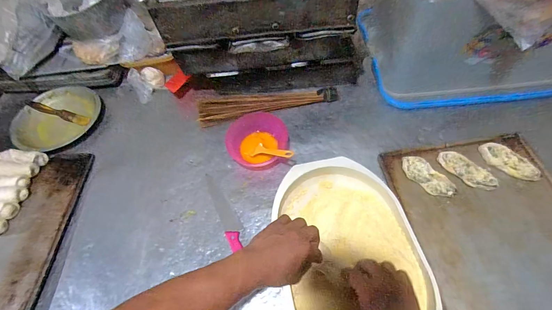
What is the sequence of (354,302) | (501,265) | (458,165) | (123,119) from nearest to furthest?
(354,302) → (501,265) → (458,165) → (123,119)

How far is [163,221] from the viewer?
61.2 cm

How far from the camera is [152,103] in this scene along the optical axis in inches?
30.37

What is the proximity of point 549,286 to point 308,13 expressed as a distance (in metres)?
0.648

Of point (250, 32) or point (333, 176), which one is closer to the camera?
point (250, 32)

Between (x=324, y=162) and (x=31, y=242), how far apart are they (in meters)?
0.631

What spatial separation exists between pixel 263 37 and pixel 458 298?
59.7 cm

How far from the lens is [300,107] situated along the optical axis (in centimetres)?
71.8

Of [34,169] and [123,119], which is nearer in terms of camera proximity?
[34,169]

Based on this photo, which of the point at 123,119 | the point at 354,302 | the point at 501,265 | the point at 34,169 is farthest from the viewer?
the point at 123,119

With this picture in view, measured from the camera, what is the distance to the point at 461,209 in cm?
56.0

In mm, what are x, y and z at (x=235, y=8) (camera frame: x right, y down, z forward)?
(-74, -268, 505)

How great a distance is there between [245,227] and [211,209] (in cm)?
9.6

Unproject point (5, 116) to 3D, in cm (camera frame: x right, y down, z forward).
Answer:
(-77.2, -10.9, 78.8)

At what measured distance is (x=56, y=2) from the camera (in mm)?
708

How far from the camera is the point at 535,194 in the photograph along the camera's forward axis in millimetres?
565

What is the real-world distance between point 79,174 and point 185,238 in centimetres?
30.8

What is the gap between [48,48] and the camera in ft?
2.455

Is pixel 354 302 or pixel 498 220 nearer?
pixel 354 302

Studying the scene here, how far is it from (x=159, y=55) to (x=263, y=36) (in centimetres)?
37.2

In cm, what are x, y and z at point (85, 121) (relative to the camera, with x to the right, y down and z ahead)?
(-50.2, -8.8, 72.7)

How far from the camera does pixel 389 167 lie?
2.019 feet

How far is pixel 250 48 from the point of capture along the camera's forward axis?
1.867 ft
